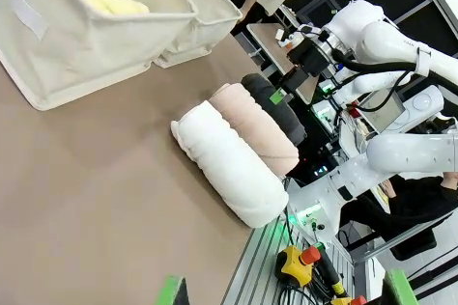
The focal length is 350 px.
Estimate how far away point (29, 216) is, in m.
0.259
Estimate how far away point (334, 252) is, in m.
1.145
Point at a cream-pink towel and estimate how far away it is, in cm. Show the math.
Location: (254, 125)
Endpoints: (220, 88), (292, 167)
Span in the image = √((292 − 220)² + (167 − 88)²) = 107 px
Actual span ≈ 20.7 cm
Depth = focal length × actual span ÷ span in the image = 350 × 20.7 ÷ 107 = 67.7 cm
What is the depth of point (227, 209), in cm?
53.8
